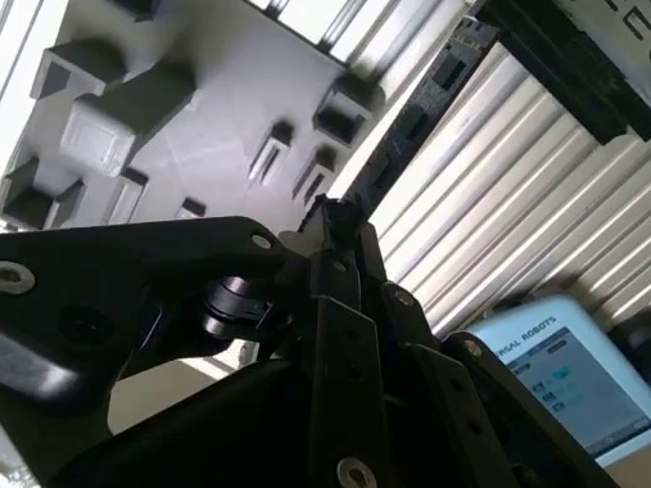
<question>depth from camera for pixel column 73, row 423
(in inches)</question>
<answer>Approx. 2.6 in.</answer>
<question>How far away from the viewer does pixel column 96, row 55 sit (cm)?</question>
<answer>Approx. 32.5 cm.</answer>
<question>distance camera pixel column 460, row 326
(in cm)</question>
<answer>Approx. 44.5 cm.</answer>
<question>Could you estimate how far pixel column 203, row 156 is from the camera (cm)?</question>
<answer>Approx. 36.6 cm.</answer>
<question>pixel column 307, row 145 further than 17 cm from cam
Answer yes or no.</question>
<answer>Yes.</answer>
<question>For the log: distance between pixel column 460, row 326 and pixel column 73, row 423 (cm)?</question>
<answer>Approx. 41.1 cm.</answer>
